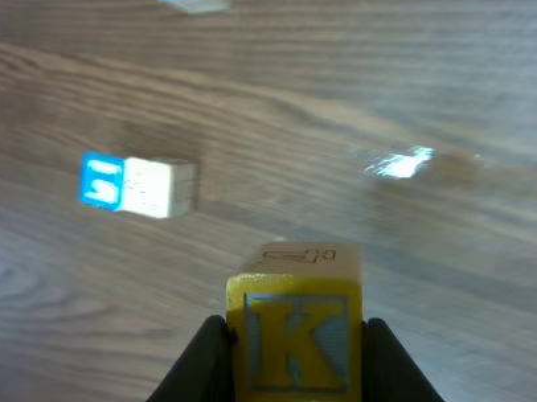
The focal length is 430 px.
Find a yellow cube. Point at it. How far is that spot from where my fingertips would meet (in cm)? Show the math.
Where the fingertips would meet: pixel (310, 341), depth ≈ 9.5 cm
Yellow cube: pixel (295, 290), depth ≈ 8.5 cm
Ahead = object depth − fingertip depth = 8.5 − 9.5 = -1.0 cm
Right of the fingertips ≈ -0.3 cm
Down from the fingertips ≈ -1.4 cm
Straight-line distance = √(ahead² + right² + down²) = √((-1.0)² + (-0.3)² + (-1.4)²) = 1.7 cm
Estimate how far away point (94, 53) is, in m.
0.279
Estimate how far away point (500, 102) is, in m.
0.211
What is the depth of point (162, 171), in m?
0.236
